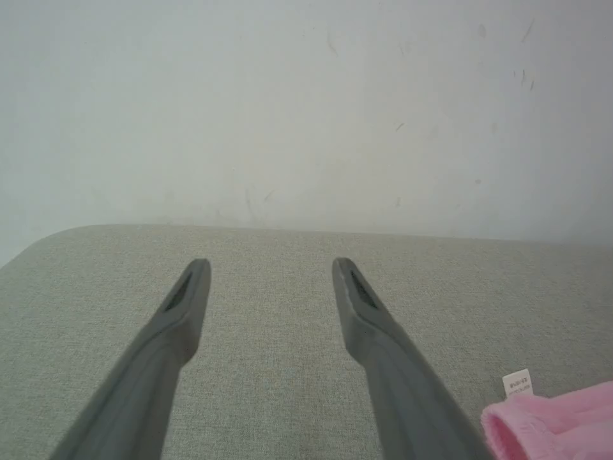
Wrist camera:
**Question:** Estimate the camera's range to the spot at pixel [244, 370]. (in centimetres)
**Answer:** 23.7

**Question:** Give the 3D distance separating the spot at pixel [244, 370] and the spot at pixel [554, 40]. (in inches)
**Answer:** 22.4

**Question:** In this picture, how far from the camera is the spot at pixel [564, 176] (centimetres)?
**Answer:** 54.9

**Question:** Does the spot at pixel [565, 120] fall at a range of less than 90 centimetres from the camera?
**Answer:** yes

